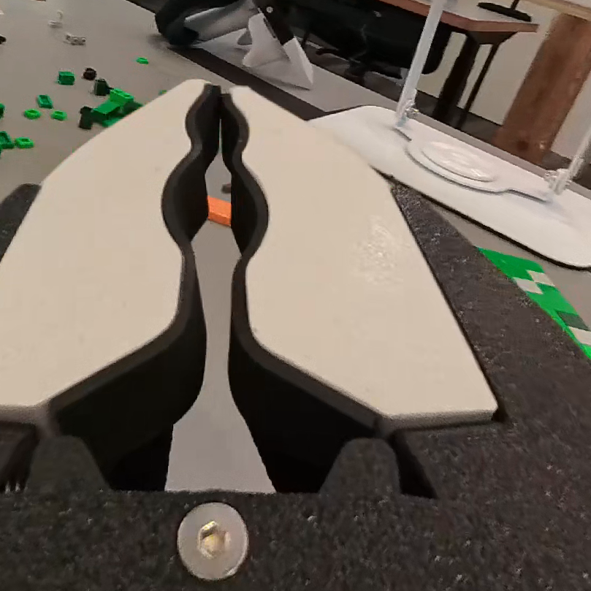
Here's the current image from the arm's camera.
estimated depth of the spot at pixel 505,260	23.2cm.
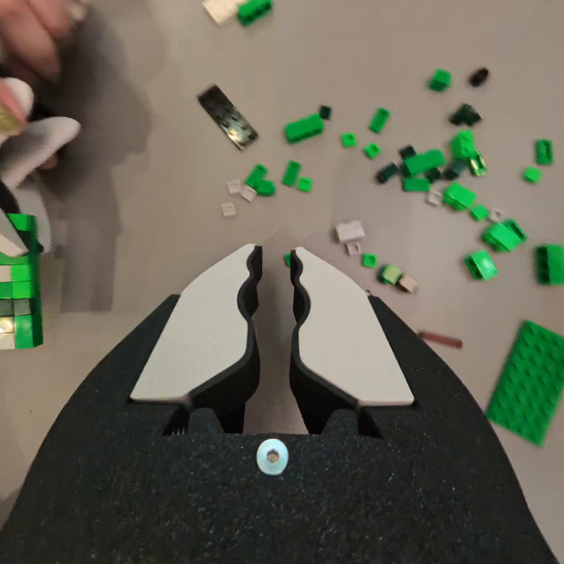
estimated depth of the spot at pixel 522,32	18.5cm.
